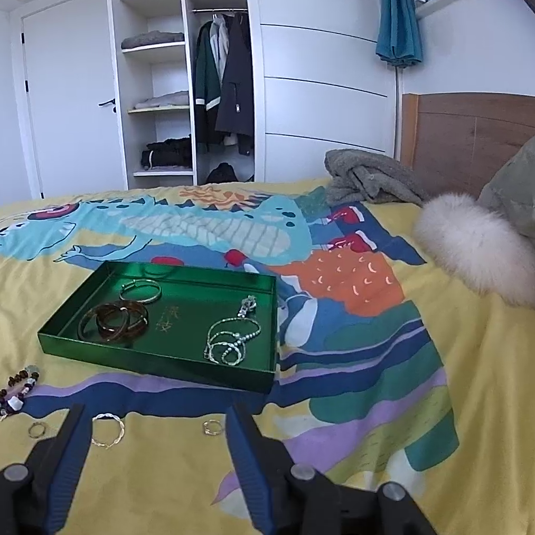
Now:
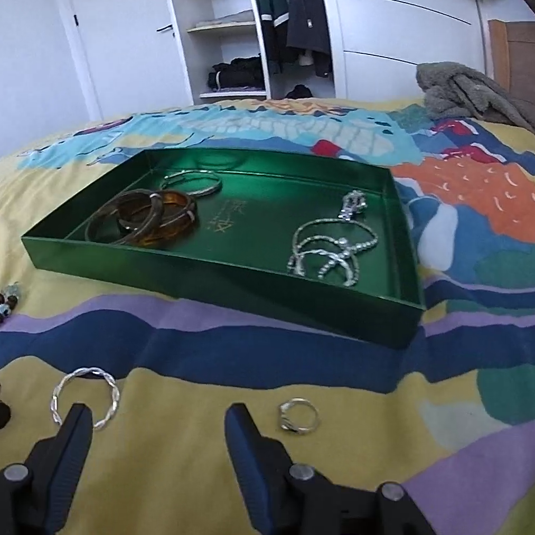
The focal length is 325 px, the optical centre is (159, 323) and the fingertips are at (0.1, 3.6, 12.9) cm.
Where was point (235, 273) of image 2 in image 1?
[175, 361]
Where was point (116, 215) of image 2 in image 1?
[96, 318]
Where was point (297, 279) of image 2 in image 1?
[209, 364]
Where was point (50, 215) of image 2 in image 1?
[52, 318]
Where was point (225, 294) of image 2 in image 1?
[170, 372]
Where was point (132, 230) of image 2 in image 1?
[108, 331]
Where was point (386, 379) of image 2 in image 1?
[258, 407]
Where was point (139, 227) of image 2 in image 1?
[114, 330]
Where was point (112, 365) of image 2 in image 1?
[116, 411]
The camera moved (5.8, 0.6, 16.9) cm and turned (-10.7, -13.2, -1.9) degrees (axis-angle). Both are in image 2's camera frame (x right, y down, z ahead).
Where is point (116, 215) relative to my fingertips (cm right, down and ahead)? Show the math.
Match in image 1: (96, 318)
Lens distortion: small
Corrected for the turn = (96, 318) rotated by (10.7, 13.2, 1.9) degrees = (173, 256)
Shift in x = 173 - 116 = 57 px
Pixels from centre = 173 - 159 = 14 px
Depth = (focal length * move right - pixels from centre * move ahead) / shift = (325 * 5.8 - 14 * 16.9) / 57 = (1885 - 236.6) / 57 = 1648.4 / 57 = 28.9 cm
Right of the camera ~ -4.0 cm
Down from the camera ~ -10.0 cm
Offset = (right, down, depth) - fingertips = (-4.0, -10.0, 28.9) - (0.1, 3.6, 12.9) = (-4.1, -13.6, 16.0) cm
Between the fingers? no
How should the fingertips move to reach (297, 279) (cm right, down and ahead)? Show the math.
Match in image 1: (209, 364)
Lens distortion: too large to triangulate
Estimated depth ~ 15.8 cm
Right of the camera ~ 7.2 cm
Down from the camera ~ -2.3 cm
Offset = (right, down, depth) - fingertips = (7.2, -2.3, 15.8) - (0.1, 3.6, 12.9) = (7.1, -5.9, 2.9) cm
Between the fingers? no
